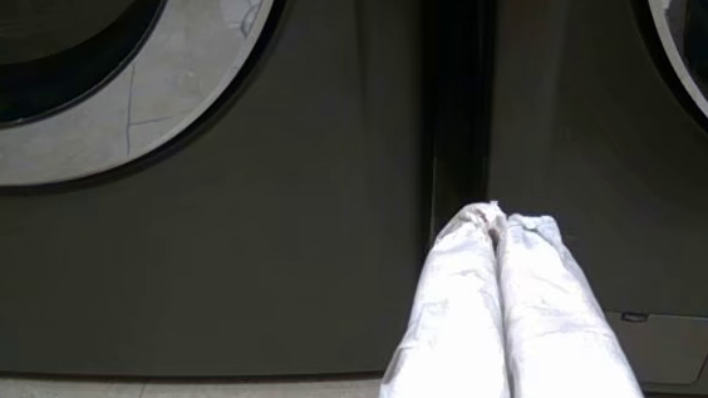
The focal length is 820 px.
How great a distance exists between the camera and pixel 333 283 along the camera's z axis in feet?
2.560

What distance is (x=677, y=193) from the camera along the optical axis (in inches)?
25.02

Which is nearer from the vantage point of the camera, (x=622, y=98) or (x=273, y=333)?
(x=622, y=98)

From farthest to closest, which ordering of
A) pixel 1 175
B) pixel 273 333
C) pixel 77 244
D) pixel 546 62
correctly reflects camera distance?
pixel 273 333
pixel 77 244
pixel 1 175
pixel 546 62

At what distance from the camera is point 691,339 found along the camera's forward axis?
0.761m

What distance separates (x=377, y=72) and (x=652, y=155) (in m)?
0.216

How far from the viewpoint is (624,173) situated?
629 millimetres

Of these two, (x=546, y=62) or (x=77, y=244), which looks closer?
(x=546, y=62)

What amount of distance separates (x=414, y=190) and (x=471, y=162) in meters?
0.056

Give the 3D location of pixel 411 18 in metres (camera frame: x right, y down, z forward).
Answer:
(0.041, -0.126, 0.595)

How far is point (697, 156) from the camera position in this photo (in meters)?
0.607

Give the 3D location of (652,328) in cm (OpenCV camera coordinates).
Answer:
(28.4, 12.3, 75.5)

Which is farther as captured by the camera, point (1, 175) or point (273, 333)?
point (273, 333)

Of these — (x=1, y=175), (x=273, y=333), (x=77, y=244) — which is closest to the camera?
(x=1, y=175)

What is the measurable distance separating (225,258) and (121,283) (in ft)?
0.375

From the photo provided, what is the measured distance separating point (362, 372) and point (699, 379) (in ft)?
1.175

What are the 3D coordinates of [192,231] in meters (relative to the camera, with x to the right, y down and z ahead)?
(-0.143, 0.030, 0.738)

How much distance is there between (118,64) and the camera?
0.610m

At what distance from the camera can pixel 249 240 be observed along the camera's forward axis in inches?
29.22

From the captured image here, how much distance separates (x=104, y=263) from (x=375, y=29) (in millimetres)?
357

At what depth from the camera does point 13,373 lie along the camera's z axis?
95.7 cm

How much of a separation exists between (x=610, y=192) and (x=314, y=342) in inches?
14.04

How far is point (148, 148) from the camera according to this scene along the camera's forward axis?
65.7 centimetres
